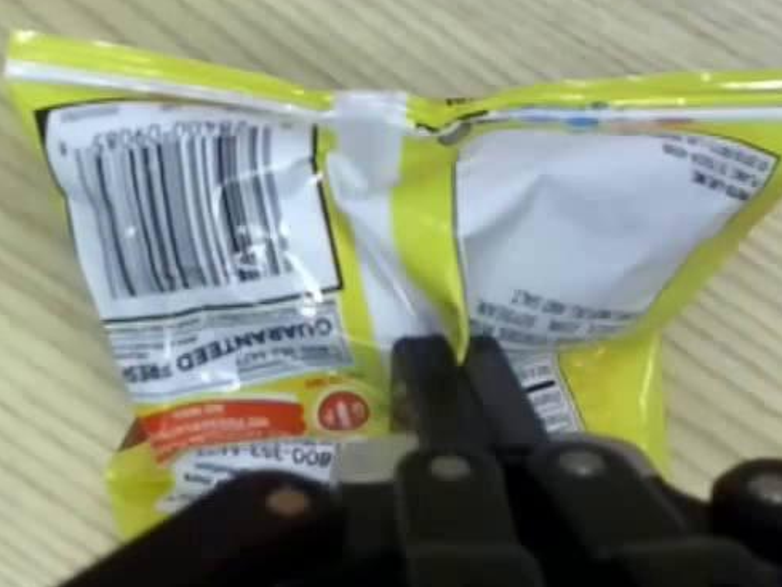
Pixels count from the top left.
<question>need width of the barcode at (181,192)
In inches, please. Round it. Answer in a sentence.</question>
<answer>A grasp on the barcode at (181,192) requires a jaw opening of about 1 inch.</answer>
